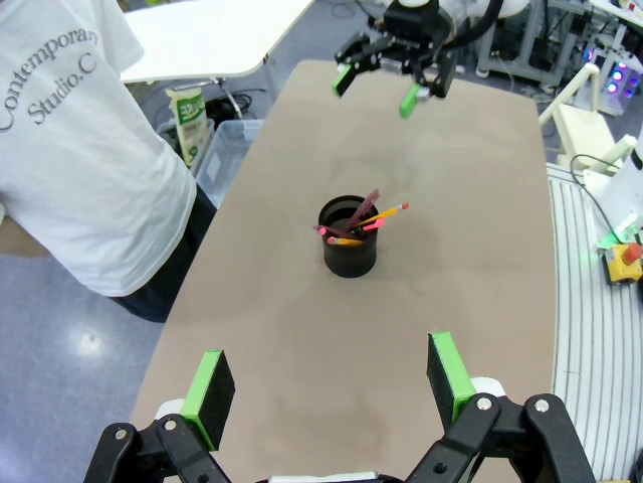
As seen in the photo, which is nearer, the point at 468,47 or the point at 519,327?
the point at 519,327

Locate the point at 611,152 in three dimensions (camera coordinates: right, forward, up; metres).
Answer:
(0.817, 0.777, 0.278)

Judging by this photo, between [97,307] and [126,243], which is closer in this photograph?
[126,243]

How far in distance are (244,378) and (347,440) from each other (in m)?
0.168

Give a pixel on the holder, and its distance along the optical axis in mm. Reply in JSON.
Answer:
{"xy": [350, 263], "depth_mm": 522}

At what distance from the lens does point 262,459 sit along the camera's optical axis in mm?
436

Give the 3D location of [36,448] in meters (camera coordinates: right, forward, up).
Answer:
(-1.471, 1.245, -1.014)

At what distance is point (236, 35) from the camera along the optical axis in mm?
967

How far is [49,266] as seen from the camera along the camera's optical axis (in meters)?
1.748

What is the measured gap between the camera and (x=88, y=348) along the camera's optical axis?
150.2 cm

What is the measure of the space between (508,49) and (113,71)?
248.2cm

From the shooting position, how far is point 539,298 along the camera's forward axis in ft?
1.675

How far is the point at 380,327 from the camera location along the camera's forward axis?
20.31 inches

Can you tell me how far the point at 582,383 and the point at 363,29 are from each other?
2.976 metres

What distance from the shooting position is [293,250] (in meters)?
0.588

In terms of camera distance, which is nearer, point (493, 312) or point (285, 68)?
point (493, 312)

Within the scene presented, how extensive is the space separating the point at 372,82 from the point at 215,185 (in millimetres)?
1267

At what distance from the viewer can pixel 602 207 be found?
707 mm
